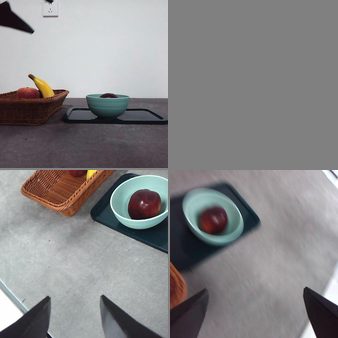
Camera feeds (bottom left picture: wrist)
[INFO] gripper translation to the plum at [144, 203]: Right by 132 millimeters, up by 54 millimeters and forward by 236 millimeters
